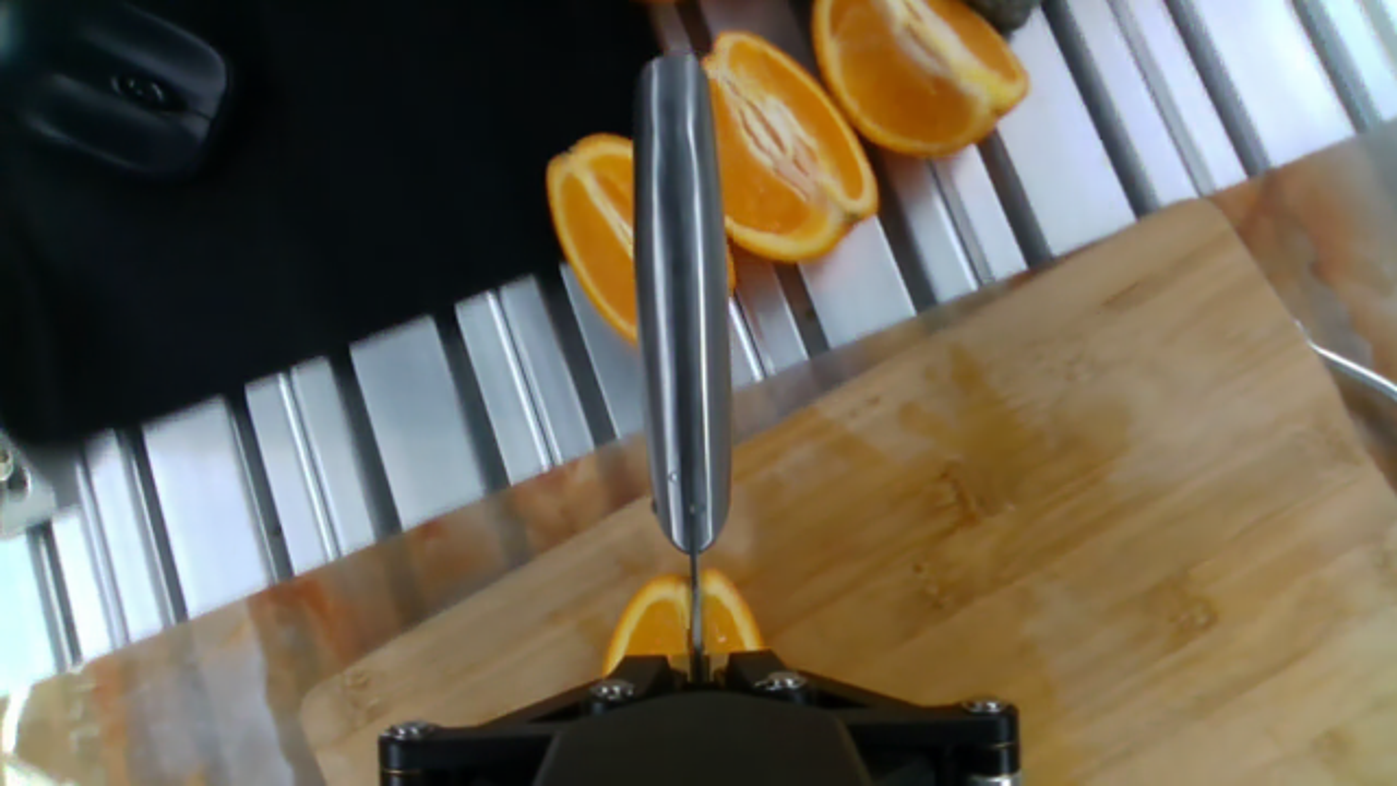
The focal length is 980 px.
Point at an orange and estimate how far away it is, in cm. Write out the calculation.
Location: (793, 162)
Edge pixels: (779, 50), (808, 257)
Apparent size = √((808 − 779)² + (257 − 50)²) = 209 px
Real size ≈ 7.1 cm
Depth = focal length × real size / apparent size = 980 × 7.1 / 209 = 33.3 cm
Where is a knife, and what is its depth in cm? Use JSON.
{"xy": [682, 243], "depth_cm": 16.4}
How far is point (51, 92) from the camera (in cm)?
33.4
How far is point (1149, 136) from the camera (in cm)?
34.1
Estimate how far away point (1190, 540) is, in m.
0.30
